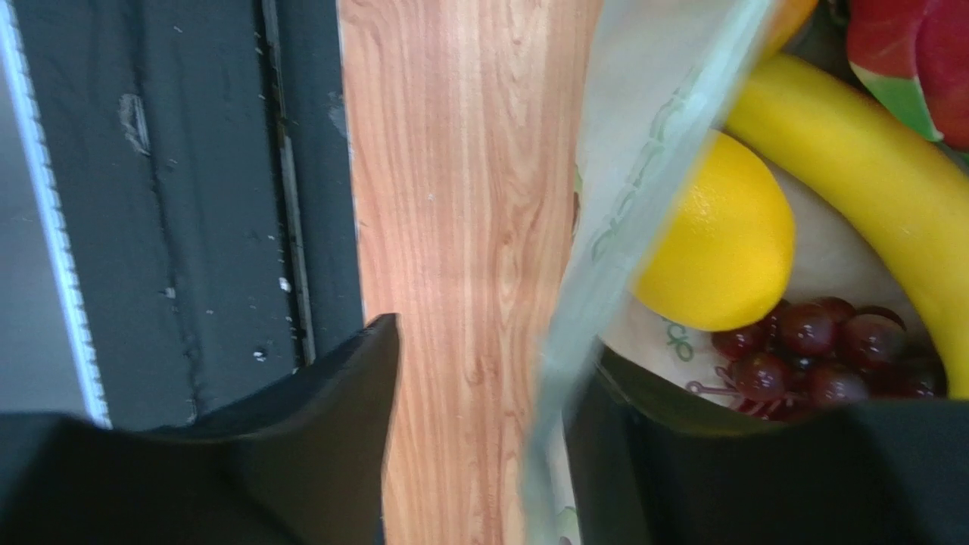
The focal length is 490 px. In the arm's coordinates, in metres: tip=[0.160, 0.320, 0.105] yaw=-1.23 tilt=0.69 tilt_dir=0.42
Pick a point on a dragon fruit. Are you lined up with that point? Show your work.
Dragon fruit: pixel (910, 51)
Spot straight below the gripper: (491, 270)
Gap right in the picture: about 0.134 m
Gap up in the picture: about 0.082 m
Picture right, in the arm's axes = (cos(yaw), sin(yaw)) = (cos(-1.23), sin(-1.23)) = (0.334, -0.942)
Picture up, in the arm's axes = (-sin(yaw), cos(yaw)) = (0.942, 0.334)
Move = gap right * picture right + gap up * picture up = 0.134 * (0.334, -0.942) + 0.082 * (0.942, 0.334) = (0.122, -0.099) m
Goal = tip + move = (0.160, 0.320) + (0.122, -0.099) = (0.282, 0.221) m
Distance to move = sqrt(0.122^2 + (-0.099)^2) = 0.157 m
Lined up (within 0.02 m)? 0.157 >= 0.02, so no
